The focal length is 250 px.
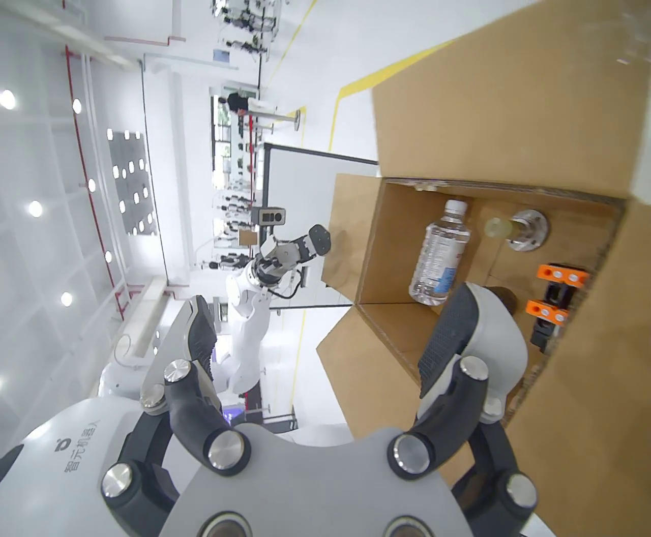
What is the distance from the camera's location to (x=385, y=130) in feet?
1.168

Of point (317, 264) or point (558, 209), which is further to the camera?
point (317, 264)

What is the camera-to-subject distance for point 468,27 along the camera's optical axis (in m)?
1.030

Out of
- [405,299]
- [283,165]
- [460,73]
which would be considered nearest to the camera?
[460,73]

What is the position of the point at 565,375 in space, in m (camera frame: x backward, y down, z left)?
(-0.173, 0.072, -0.179)

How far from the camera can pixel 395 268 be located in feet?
1.526

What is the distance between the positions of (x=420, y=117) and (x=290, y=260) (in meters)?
0.302

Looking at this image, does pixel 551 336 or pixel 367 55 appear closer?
pixel 551 336

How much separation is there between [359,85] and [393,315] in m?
2.181

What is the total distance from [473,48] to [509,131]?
81 millimetres

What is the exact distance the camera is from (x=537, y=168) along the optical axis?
17.4cm

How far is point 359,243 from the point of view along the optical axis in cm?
46.1

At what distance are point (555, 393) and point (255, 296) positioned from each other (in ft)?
1.657

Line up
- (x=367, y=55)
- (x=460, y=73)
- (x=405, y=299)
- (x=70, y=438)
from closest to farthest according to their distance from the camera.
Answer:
(x=460, y=73) < (x=70, y=438) < (x=405, y=299) < (x=367, y=55)

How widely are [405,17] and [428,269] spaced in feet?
6.271

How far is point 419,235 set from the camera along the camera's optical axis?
1.480 ft

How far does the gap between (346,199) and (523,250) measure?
0.298 m

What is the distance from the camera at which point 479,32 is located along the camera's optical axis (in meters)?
0.182

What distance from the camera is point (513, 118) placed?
18.0cm

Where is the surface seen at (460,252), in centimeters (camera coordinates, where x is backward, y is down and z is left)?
(-40.5, -3.5, -22.9)

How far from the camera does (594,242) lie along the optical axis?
0.261m

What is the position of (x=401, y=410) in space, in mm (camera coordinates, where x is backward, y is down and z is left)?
(-311, 168, -100)

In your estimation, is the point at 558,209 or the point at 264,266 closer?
the point at 558,209
